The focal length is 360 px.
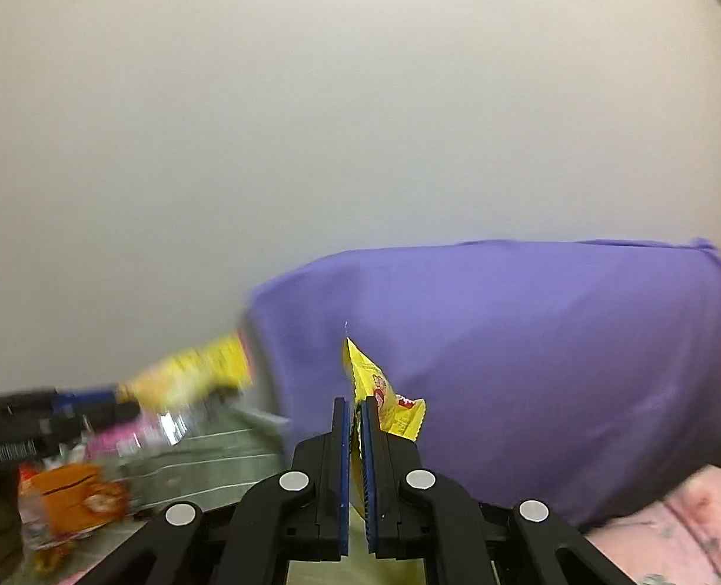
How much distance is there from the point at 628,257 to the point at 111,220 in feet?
2.67

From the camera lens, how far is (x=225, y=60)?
356 mm

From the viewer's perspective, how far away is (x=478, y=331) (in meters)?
0.40

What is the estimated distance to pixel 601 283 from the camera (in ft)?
1.54

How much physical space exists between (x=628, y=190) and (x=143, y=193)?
80.7 centimetres

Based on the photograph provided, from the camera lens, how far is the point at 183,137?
37.4 centimetres

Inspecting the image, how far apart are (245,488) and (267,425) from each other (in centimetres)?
9.1

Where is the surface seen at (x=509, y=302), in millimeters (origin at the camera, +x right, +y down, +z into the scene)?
(185, 10, 424)

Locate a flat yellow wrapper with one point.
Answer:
(381, 394)

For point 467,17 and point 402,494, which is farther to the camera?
point 467,17

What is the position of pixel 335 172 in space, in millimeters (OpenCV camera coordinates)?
(-30, -148, 431)

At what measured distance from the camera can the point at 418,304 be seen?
412 mm

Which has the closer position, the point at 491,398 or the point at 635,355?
the point at 491,398

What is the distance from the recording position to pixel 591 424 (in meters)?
0.46

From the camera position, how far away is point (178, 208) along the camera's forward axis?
399mm

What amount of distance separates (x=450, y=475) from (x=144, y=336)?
1.456 feet

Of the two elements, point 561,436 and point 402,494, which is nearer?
point 402,494

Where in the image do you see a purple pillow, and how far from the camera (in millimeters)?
(528, 365), 411 millimeters

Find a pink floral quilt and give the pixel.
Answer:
(704, 559)

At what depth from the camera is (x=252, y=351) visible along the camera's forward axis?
478 mm

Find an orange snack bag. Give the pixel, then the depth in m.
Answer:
(75, 494), 0.330 m
